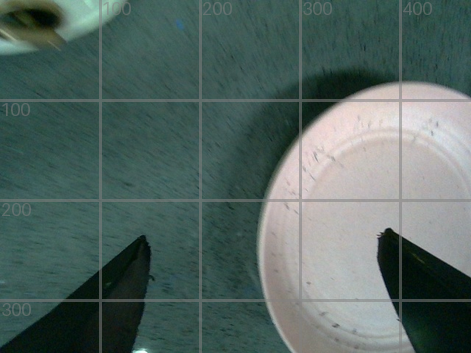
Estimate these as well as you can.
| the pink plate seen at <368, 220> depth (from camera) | 234mm |
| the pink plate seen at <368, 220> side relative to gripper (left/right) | right |
